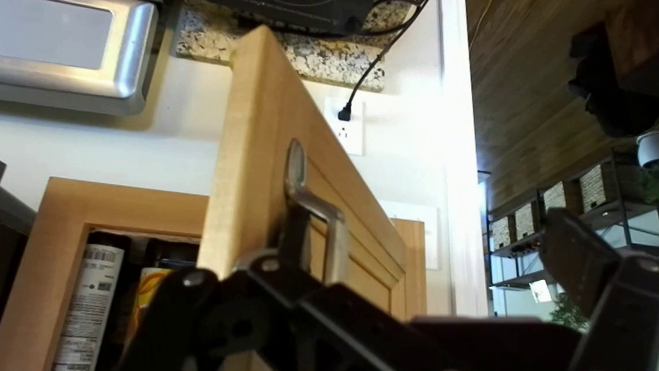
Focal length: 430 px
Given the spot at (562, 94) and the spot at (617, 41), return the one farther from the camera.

The spot at (562, 94) is farther.

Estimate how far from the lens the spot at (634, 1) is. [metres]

1.83 m, roughly.

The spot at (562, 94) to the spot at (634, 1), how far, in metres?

Around 0.89 m, point to point.

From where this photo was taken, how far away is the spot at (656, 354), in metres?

Close to 0.08 m.

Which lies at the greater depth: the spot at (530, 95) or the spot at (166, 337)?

The spot at (530, 95) is further.

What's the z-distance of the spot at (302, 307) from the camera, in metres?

Somewhere near 0.09 m.

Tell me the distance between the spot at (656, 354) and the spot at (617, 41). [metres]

The distance is about 2.31 m.

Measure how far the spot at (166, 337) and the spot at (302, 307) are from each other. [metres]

0.03 m or so.

